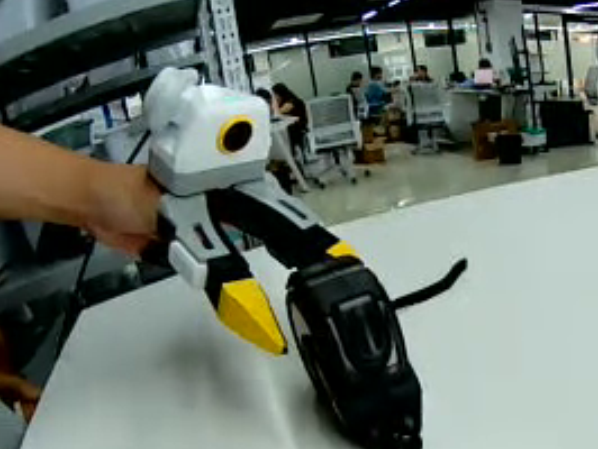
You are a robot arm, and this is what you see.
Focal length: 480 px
### What depth would a depth sensor at the camera report for the point at [426, 30]?
5.59 m

### Let me check the distance from the point at [360, 205] to the point at [374, 162].
1.44 m

### Say whether the point at [504, 160] sits closer to the lens than the point at [230, 39] does. Yes or no?
No

### Is distance camera to the point at [576, 176] smaller than 0.9 m? Yes or no?
Yes

### Given the point at [304, 176] and the point at [360, 205], return the one farther from the camera.
The point at [304, 176]

### Let me know the depth of the point at [374, 162].
4.81 m

### How far is the point at [304, 176] from the point at [230, 39]?
3.67 m

### Estimate, in the real 3D scene, the distance from the point at [426, 30] to the point at [504, 160].
2.51 m

